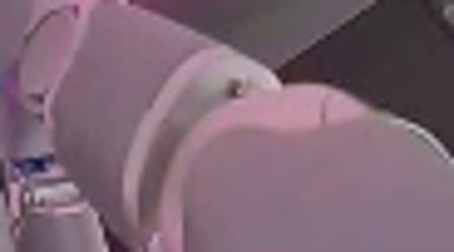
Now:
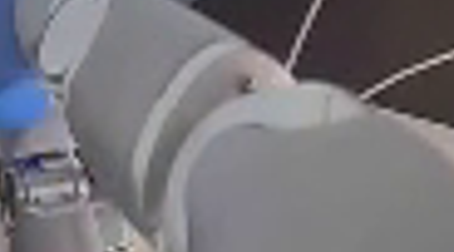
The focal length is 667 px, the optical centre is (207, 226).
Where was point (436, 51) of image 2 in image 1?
hidden
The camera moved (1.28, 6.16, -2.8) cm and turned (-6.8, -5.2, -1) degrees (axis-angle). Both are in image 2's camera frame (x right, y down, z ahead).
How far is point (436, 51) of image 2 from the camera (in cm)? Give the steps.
Match in image 1: hidden, so can't triangulate
Depth by eye ≈ 70.9 cm
